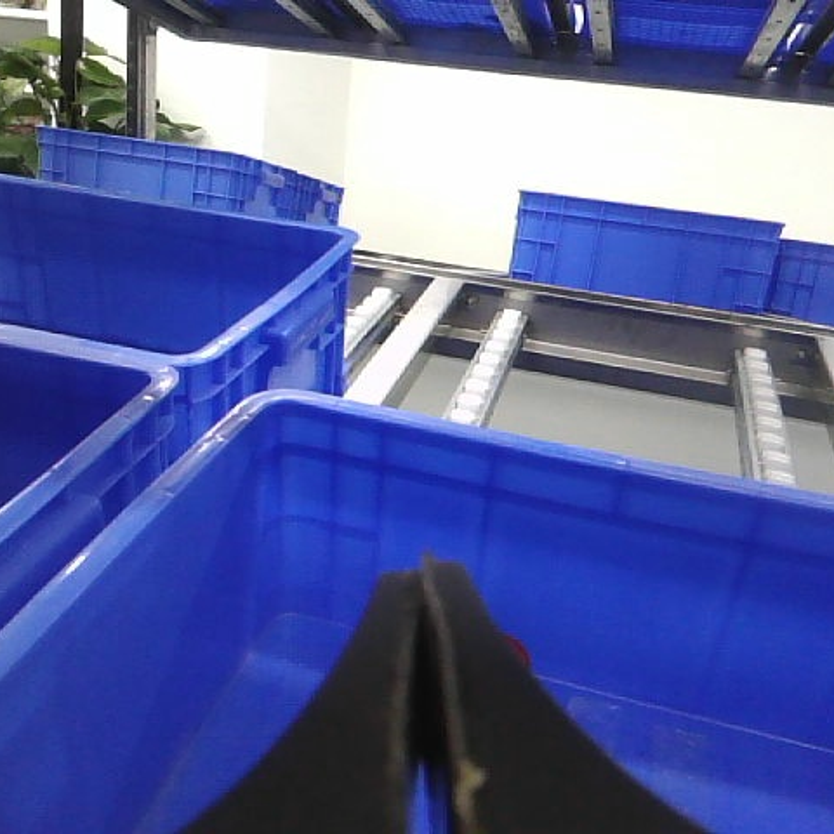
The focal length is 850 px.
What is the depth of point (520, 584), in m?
0.500
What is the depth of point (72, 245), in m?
0.882
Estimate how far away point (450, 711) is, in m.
0.080
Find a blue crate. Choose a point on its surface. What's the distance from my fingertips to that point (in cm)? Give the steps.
Where the fingertips would meet: pixel (426, 632), depth ≈ 11.7 cm
Blue crate: pixel (581, 244), depth ≈ 146.0 cm
Forward = object depth - fingertip depth = 146.0 - 11.7 = 134.3 cm
Right of the fingertips ≈ 29.8 cm
Down from the fingertips ≈ -29.3 cm
Distance = √(forward² + right² + down²) = √(134.3² + 29.8² + (-29.3)²) = 140.7 cm
